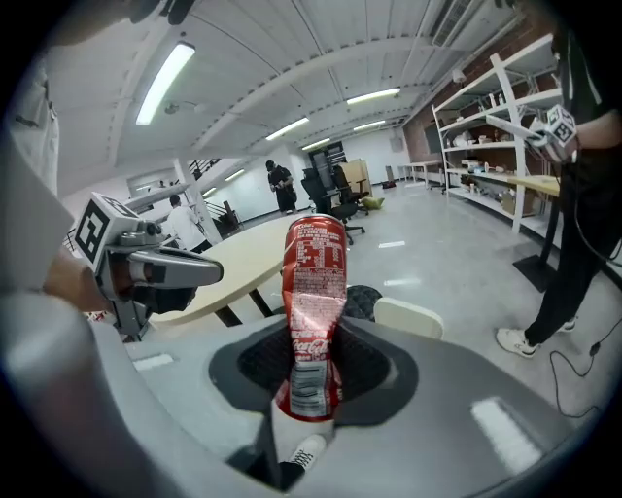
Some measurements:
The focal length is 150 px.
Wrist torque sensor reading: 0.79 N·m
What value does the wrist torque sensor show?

The wrist torque sensor shows 0.79 N·m.

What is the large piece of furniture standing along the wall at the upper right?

White shelving unit

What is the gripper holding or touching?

A crushed red soda can

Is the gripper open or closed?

Closed around an object

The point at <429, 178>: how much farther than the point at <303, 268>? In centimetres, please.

377 cm

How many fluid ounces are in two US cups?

16 fluid ounces

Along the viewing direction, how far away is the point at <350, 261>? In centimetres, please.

160 cm

